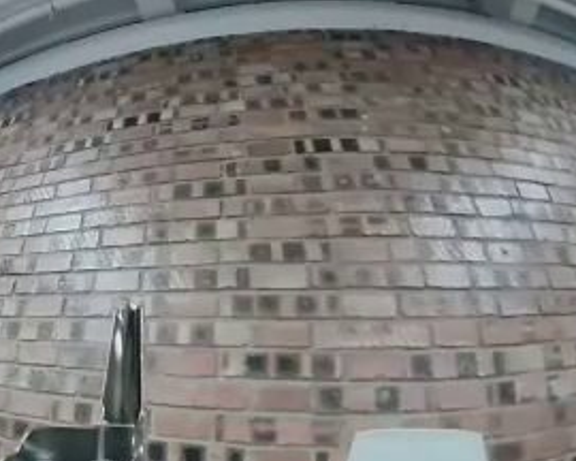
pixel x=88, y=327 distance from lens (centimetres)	56.7
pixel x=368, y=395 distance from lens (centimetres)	57.3
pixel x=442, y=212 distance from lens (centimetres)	79.5
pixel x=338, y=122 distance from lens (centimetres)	91.6
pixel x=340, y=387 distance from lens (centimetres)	57.5
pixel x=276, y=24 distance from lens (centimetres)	118.9
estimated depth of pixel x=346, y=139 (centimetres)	88.5
